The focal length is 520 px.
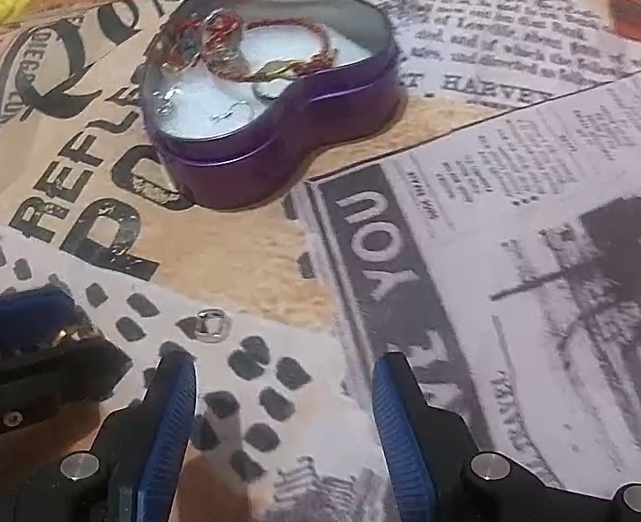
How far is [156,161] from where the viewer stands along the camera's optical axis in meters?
0.201

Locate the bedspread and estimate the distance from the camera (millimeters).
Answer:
(631, 272), 148 millimeters

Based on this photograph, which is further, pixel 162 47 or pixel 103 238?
pixel 162 47

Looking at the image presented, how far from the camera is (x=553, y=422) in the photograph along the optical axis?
12.8 centimetres

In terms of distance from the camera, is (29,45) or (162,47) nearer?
(162,47)

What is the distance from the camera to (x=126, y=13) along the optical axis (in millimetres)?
295

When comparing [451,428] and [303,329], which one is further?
[303,329]

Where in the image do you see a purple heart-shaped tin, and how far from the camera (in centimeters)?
[294, 153], 18.4 centimeters

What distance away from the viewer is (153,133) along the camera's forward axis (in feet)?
0.562

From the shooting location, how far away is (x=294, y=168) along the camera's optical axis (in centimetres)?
18.9

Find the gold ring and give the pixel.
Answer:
(70, 334)

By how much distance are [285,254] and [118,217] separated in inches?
2.59

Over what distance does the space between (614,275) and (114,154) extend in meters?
0.191

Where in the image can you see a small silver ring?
[211,322]

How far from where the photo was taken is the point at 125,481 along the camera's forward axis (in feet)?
0.247

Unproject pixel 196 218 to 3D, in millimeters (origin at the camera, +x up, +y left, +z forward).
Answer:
(15, 44, 184)

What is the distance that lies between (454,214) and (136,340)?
0.361 ft

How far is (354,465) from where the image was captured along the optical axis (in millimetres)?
127

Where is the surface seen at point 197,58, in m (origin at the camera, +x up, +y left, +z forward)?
(0.083, 0.049, 0.198)

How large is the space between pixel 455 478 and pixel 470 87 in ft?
0.553

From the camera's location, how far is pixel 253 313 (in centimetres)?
15.9
